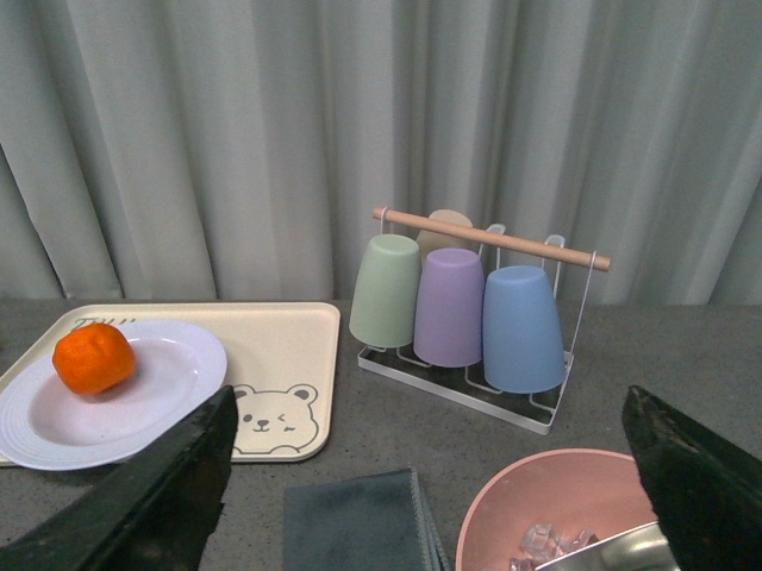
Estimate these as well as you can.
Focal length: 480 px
Say the depth of the pink bowl seen at x=548, y=506. (Unit: cm) Return JSON. -> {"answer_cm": 35.0}
Move the end effector until it points at the pink bowl seen at x=548, y=506 — how far in each direction, sideways and vertical? (Unit: cm) Return JSON. Use signs: + is right and up. -> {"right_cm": 11.5, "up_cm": -24.4}
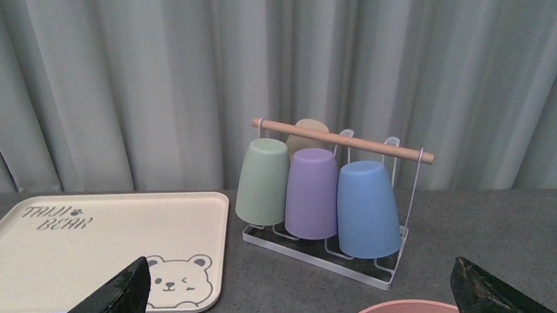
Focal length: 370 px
Say the depth of the cup rack seen at x=372, y=146. (Unit: cm) Return JSON. -> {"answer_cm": 47.0}
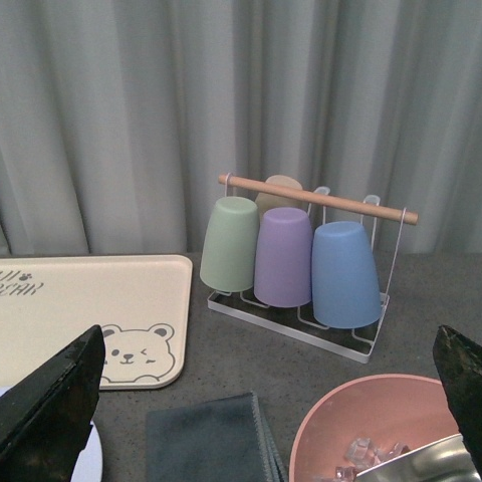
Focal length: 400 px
Say the depth of the pink bowl seen at x=348, y=433. (Unit: cm) Return JSON. -> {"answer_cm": 34.7}
